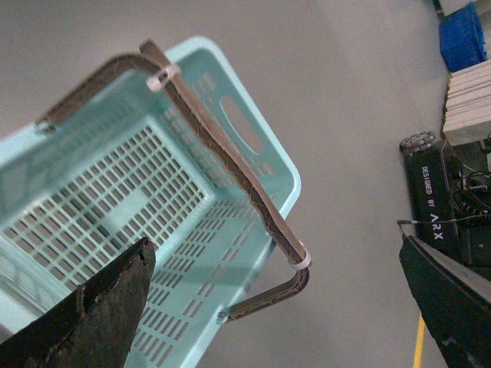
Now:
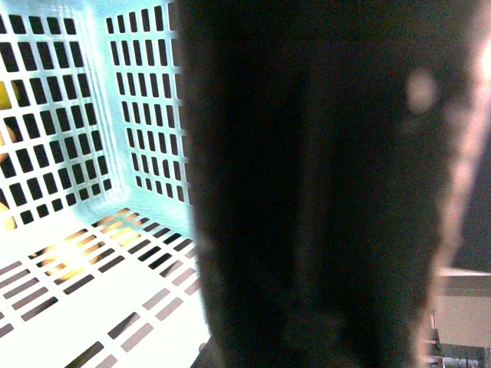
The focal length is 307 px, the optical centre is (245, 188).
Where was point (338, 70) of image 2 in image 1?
out of view
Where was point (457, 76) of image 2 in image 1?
out of view
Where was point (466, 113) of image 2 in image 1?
out of view
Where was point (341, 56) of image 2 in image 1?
out of view
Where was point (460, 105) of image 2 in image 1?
out of view
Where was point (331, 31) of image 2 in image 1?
out of view
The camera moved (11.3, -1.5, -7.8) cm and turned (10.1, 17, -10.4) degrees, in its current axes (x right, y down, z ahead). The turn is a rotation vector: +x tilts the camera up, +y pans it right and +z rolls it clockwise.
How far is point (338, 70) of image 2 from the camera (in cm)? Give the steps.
In image 1: out of view, so can't triangulate
Depth by eye: about 7.3 cm
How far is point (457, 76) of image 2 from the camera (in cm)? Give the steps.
In image 1: out of view, so can't triangulate
Depth by eye: about 7.4 cm
